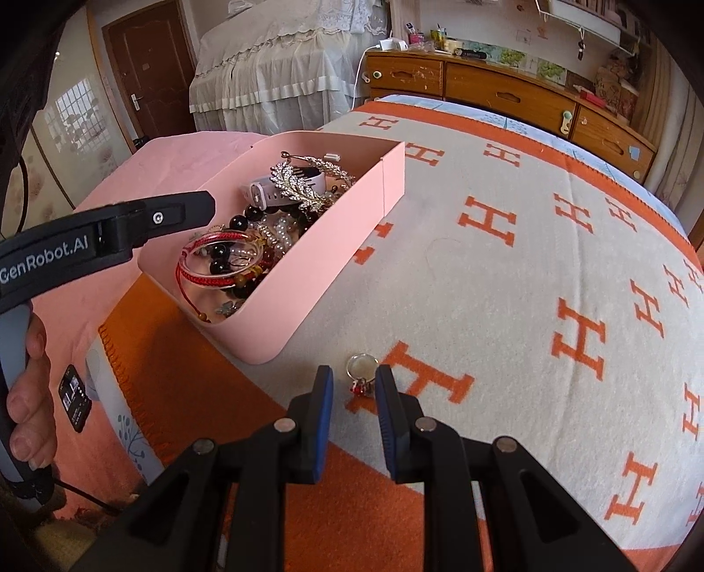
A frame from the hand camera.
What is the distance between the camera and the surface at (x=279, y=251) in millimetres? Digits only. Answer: 166
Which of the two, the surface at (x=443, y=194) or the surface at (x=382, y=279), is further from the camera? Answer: surface at (x=443, y=194)
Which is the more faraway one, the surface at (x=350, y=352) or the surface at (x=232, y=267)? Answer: surface at (x=232, y=267)
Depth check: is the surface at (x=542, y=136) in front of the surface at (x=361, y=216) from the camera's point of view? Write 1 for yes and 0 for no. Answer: 0
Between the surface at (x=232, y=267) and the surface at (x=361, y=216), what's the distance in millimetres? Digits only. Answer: 97
